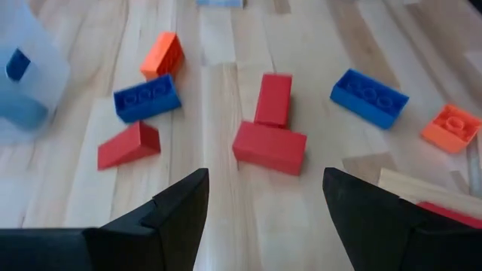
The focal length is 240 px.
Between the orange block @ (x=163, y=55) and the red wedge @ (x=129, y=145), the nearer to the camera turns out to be the red wedge.
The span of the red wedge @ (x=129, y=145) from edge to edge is 3.0 centimetres.
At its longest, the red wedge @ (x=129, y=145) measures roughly 6.5 centimetres.
